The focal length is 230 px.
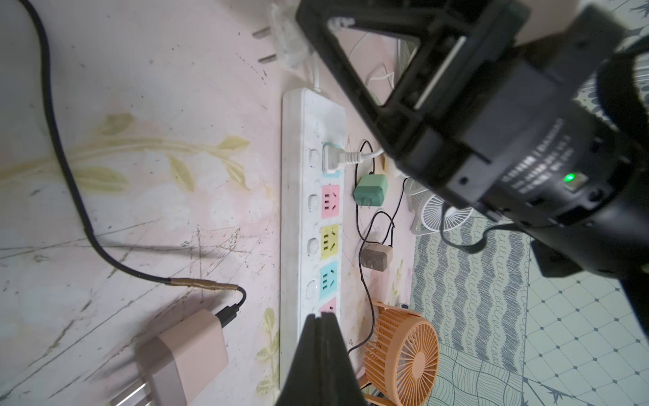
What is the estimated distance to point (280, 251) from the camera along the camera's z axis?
0.24 metres

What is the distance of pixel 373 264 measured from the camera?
1.211ft

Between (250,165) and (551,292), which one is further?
(551,292)

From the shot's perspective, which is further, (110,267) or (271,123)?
(271,123)

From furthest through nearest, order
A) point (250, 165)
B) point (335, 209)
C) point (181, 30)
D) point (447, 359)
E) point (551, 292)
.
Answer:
point (447, 359), point (551, 292), point (335, 209), point (250, 165), point (181, 30)

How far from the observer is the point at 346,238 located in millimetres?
328

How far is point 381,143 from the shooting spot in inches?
4.63

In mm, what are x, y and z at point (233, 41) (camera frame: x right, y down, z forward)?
(-69, -117, 181)

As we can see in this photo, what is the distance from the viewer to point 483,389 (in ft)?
1.94

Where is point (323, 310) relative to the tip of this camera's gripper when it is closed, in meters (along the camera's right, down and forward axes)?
(0.003, 0.069, 0.164)

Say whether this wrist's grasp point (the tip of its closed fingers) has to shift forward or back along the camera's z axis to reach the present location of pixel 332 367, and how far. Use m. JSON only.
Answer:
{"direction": "back", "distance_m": 0.028}

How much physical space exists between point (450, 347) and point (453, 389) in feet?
0.32

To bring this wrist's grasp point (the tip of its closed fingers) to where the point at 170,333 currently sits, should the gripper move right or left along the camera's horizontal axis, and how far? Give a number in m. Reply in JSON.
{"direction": "left", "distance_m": 0.101}

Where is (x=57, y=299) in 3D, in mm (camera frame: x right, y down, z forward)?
(-136, 49, 117)

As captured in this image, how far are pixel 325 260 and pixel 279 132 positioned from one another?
0.449 ft

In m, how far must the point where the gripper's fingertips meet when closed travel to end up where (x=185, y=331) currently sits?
0.12

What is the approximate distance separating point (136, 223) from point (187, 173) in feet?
0.14

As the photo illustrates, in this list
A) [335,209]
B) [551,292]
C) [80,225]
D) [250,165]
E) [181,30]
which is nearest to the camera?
[80,225]

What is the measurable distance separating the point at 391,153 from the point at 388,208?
361 millimetres

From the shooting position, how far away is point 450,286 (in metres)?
0.67

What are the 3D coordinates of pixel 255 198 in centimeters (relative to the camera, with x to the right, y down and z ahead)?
(-6.0, 0.0, 20.7)

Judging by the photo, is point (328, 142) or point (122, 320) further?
point (328, 142)

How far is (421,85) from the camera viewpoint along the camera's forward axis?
4.16 inches

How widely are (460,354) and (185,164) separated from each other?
79.6 centimetres

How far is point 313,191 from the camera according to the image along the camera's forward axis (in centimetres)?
23.2

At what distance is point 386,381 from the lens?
0.34 m

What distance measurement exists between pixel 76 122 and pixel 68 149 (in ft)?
0.04
